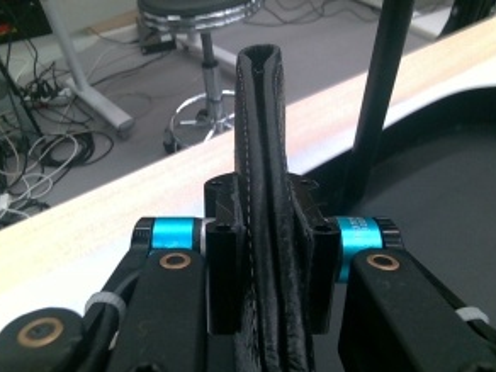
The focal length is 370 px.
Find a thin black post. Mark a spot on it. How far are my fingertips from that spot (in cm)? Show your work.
Where the fingertips would meet: pixel (259, 224), depth ~ 11.2 cm
Thin black post: pixel (394, 21), depth ~ 14.5 cm
Forward = object depth - fingertip depth = 14.5 - 11.2 = 3.3 cm
Right of the fingertips ~ 5.7 cm
Down from the fingertips ~ -7.9 cm
Distance = sqrt(forward**2 + right**2 + down**2) = sqrt(3.3**2 + 5.7**2 + (-7.9)**2) = 10.3 cm
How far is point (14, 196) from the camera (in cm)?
119.8
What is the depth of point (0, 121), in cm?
125.5
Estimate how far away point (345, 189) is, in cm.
20.9
